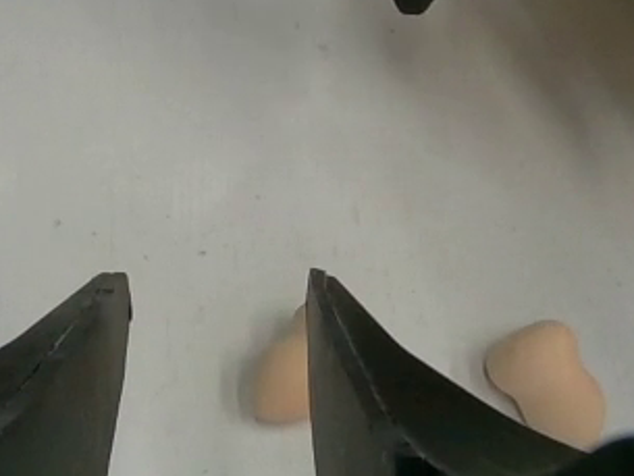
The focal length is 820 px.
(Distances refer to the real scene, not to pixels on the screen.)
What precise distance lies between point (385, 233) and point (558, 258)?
89mm

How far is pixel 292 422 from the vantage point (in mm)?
342

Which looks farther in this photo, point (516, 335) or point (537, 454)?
point (516, 335)

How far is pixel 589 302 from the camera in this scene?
0.409m

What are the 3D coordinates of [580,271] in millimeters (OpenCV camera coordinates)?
(130, 16, 416)

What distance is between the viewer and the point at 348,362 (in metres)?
0.102

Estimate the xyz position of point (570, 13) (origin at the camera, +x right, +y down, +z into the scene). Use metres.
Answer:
(0.155, -0.138, 0.506)

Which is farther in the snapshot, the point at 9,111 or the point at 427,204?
the point at 427,204

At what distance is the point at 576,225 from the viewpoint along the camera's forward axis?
429mm

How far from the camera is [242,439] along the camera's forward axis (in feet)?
1.093

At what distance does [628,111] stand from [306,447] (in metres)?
0.279

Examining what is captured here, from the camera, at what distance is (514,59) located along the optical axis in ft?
1.562

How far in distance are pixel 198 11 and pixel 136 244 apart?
146 mm

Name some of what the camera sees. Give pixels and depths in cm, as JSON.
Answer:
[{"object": "tabletop", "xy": [169, 69], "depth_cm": 41.1}]

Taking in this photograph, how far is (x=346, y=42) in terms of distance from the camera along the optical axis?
0.449 metres

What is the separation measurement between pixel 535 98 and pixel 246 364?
23.2 cm

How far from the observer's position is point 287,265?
0.376m

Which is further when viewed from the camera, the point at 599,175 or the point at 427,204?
the point at 599,175
